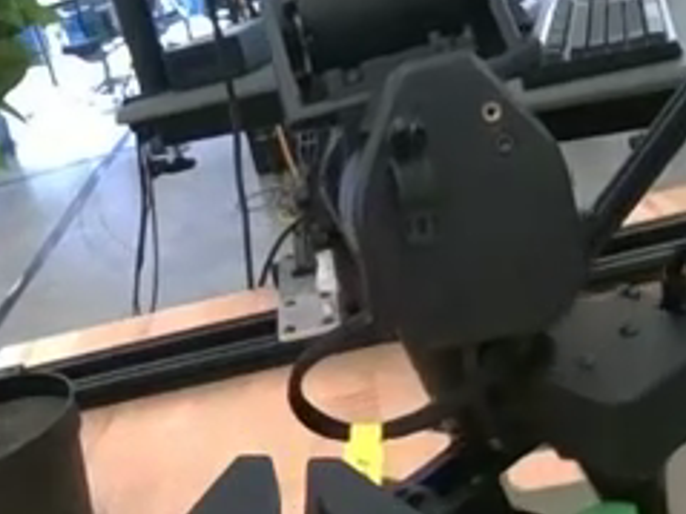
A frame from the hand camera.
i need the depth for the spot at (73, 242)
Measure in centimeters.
Maybe 417.2 cm.

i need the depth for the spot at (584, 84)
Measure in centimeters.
Maybe 103.6 cm.

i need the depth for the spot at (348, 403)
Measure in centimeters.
Maybe 65.9 cm.

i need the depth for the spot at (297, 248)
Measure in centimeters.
Maybe 86.6 cm.

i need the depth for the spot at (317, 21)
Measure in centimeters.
Maybe 31.9 cm.

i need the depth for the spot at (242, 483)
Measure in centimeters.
Maybe 9.5 cm.

